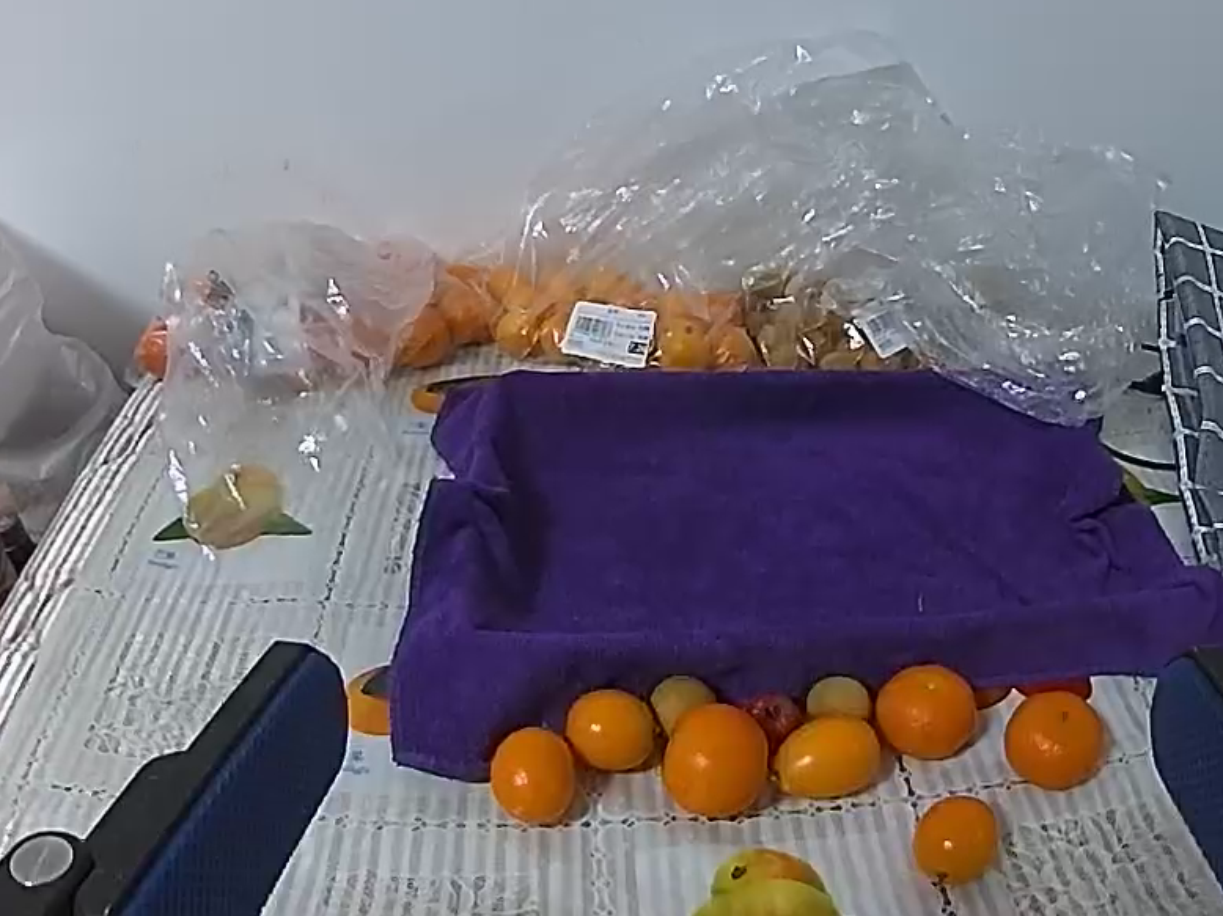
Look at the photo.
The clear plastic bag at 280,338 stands 3.5 in high.
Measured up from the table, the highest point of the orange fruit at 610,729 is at 1.0 in.
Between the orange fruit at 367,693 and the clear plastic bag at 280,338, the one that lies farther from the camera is the clear plastic bag.
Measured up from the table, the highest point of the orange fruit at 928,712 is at 1.0 in.
